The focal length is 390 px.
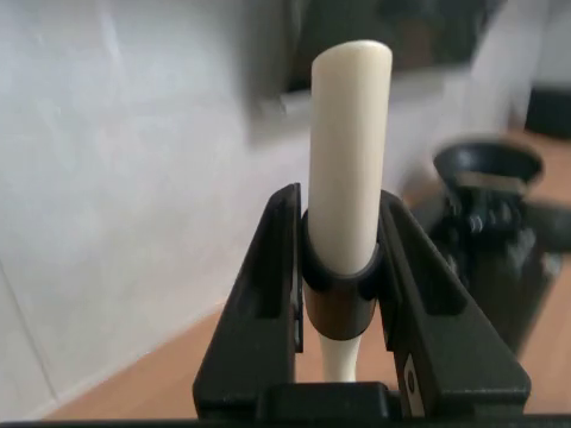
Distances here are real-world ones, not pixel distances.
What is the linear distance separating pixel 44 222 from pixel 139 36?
0.931 feet

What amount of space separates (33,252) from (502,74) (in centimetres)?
157.7

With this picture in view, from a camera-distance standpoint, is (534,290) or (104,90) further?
(534,290)

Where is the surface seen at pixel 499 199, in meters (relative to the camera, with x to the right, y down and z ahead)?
(0.504, -0.035, 0.882)

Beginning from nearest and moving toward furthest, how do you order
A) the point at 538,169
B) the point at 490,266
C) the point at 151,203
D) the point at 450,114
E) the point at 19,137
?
the point at 19,137
the point at 151,203
the point at 490,266
the point at 538,169
the point at 450,114

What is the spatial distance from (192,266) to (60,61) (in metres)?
0.382

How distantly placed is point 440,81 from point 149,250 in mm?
915

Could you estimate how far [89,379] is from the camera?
24.27 inches

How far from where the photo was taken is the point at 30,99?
0.473m

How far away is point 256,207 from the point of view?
0.812 meters

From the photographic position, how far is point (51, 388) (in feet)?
1.912

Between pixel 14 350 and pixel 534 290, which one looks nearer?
pixel 14 350

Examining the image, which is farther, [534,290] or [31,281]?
[534,290]

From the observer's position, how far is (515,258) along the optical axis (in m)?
0.788

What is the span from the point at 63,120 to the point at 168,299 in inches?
13.33

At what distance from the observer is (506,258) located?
2.585ft

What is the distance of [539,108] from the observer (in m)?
1.569

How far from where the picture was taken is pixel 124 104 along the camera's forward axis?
55.5 cm

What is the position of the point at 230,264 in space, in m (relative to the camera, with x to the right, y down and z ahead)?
(-0.111, 0.102, 0.788)

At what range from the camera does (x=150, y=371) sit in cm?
62.1

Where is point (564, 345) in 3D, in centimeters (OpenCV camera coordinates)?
(44.6, 21.0, 58.5)

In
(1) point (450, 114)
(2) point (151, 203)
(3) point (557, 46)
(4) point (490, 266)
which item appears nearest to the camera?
(2) point (151, 203)

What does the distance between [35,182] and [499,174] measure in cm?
107.6
